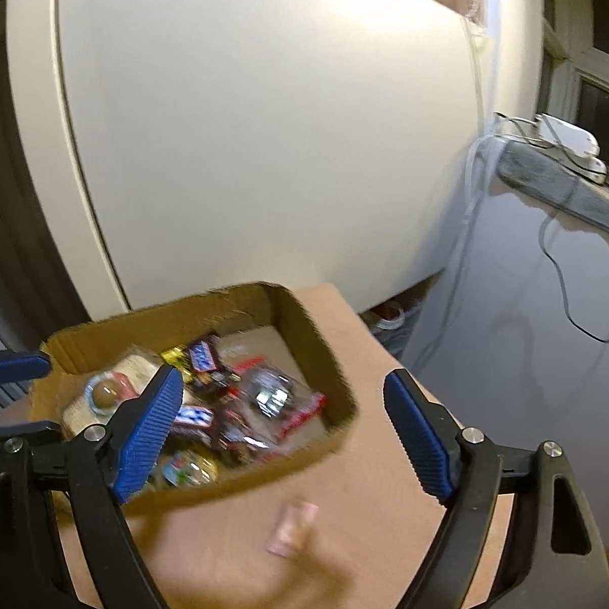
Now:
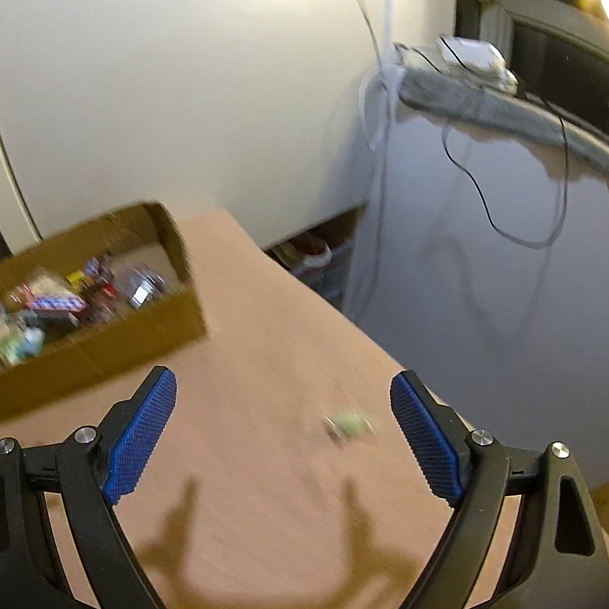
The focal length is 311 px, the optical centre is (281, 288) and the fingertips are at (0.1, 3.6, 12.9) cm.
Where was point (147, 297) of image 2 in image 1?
[282, 408]
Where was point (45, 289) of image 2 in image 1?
[143, 376]
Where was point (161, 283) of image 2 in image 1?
[294, 389]
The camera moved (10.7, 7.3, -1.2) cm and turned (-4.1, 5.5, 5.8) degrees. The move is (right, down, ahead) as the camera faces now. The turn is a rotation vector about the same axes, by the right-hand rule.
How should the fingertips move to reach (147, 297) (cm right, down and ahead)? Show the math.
Match in image 1: (282, 408)
Lens distortion: too large to triangulate
Depth by eye ~ 26.0 cm
Right of the camera ~ -12.0 cm
Down from the camera ~ 0.9 cm
From the fingertips = (right, down, depth) - fingertips = (-12.0, 0.9, 26.0) - (0.1, 3.6, 12.9) = (-12.1, -2.7, 13.1) cm
Is that point where the fingertips would close? no
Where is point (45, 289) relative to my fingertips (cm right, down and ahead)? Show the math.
Match in image 1: (143, 376)
Lens distortion: too large to triangulate
Depth by eye ~ 24.6 cm
Right of the camera ~ -23.7 cm
Down from the camera ~ 0.2 cm
From the fingertips = (right, down, depth) - fingertips = (-23.7, 0.2, 24.6) - (0.1, 3.6, 12.9) = (-23.8, -3.4, 11.7) cm
Is that point where the fingertips would close? no
